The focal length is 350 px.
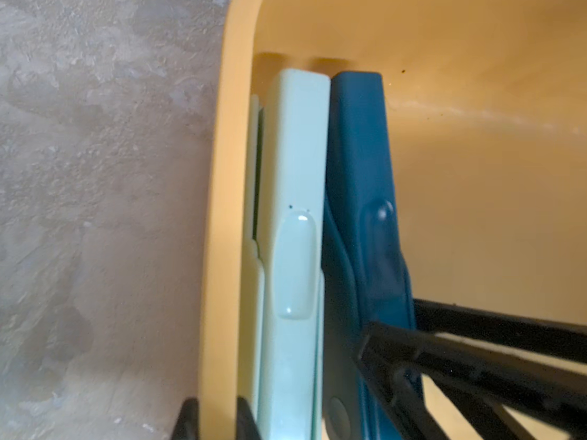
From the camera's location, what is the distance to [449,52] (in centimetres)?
17.0

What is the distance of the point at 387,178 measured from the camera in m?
0.15

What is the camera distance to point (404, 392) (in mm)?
116

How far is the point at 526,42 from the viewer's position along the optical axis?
0.17 meters

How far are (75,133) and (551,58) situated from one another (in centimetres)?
21.1

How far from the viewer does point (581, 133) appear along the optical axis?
23.9cm

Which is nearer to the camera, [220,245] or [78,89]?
[220,245]

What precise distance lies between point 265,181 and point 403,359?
2.76 inches

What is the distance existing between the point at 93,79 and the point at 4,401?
0.12 metres

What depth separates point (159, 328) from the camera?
137 mm

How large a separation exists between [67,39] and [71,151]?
0.05 m

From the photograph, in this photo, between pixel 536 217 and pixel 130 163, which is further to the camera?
pixel 536 217

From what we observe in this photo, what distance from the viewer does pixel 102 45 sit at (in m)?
0.14

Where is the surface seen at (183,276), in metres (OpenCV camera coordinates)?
(-0.047, 0.022, 0.143)

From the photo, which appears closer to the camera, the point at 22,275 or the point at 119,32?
the point at 22,275

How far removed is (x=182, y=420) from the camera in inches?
3.17

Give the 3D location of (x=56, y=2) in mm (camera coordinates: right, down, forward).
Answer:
(-101, -87, 132)

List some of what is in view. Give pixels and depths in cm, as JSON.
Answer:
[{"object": "mint green pruning pliers", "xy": [294, 243], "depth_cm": 12.8}]
